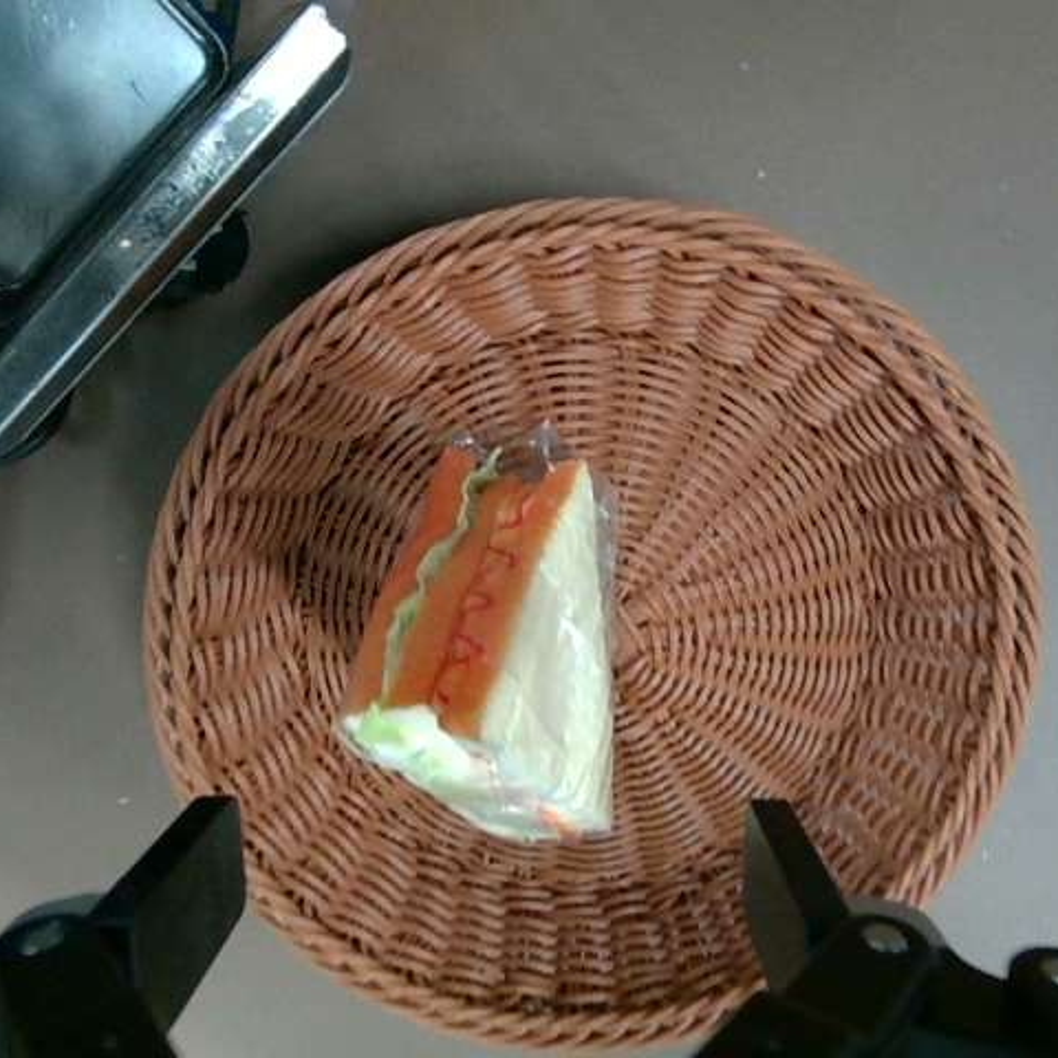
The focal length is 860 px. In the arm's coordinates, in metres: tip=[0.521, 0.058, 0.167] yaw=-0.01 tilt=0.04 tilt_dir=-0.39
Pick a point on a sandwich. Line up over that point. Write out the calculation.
Sandwich: pixel (488, 649)
Where the gripper would land: (505, 732)
Error right in the picture ~ -0.004 m
Error up in the picture ~ 0.016 m
Picture right, in the arm's axes = (cos(yaw), sin(yaw)) = (cos(-0.01), sin(-0.01)) = (1.000, -0.010)
Picture up, in the arm's axes = (-sin(yaw), cos(yaw)) = (0.010, 1.000)
Move = error right * picture right + error up * picture up = -0.004 * (1.000, -0.010) + 0.016 * (0.010, 1.000) = (-0.004, 0.016) m
New position = tip + move = (0.521, 0.058) + (-0.004, 0.016) = (0.517, 0.074) m
Distance to move = sqrt((-0.004)**2 + 0.016**2) = 0.016 m
Lined up before moving (within 0.02 m)? 0.016 < 0.02, so yes
